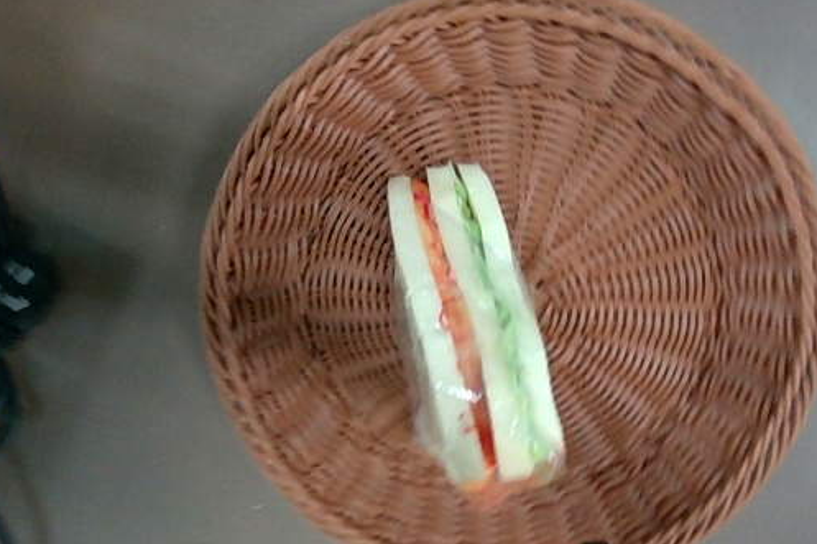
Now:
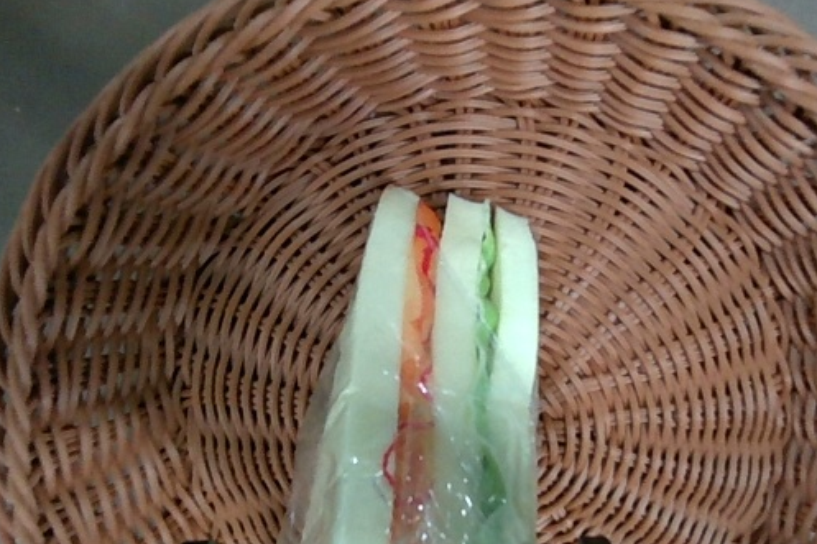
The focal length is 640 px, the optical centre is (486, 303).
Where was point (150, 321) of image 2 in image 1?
[288, 317]
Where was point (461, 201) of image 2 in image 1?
[435, 170]
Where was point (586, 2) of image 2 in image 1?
[454, 26]
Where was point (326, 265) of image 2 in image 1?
[374, 243]
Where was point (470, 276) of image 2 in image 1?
[455, 209]
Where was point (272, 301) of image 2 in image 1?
[352, 278]
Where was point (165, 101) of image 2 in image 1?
[251, 182]
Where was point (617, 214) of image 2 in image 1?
[536, 137]
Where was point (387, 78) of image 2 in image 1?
[363, 116]
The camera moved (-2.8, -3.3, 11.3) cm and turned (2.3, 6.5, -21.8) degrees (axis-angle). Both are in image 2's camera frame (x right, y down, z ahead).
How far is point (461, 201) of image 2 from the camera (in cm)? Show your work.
Match in image 1: (435, 170)
Lens distortion: small
Without the rotation = (435, 170) rotated by (-2.3, -6.5, 21.8) degrees = (412, 172)
Shift in x = 412 - 461 = -49 px
Pixels from centre = 412 - 486 = -74 px
Depth = (focal length * move right - pixels from centre * move ahead) / shift = (640 * (-2.8) - (-74) * 11.3) / (-49) = (-1792 - (-836.2)) / (-49) = -955.8 / (-49) = 19.5 cm
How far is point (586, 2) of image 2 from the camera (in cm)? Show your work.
Match in image 1: (454, 26)
Lens distortion: small
Without the rotation = (454, 26) rotated by (-2.3, -6.5, 21.8) degrees = (483, 49)
Shift in x = 483 - 586 = -103 px
Pixels from centre = 483 - 486 = -3 px
Depth = (focal length * move right - pixels from centre * move ahead) / shift = (640 * (-2.8) - (-3) * 11.3) / (-103) = (-1792 - (-33.9)) / (-103) = -1758.1 / (-103) = 17.1 cm
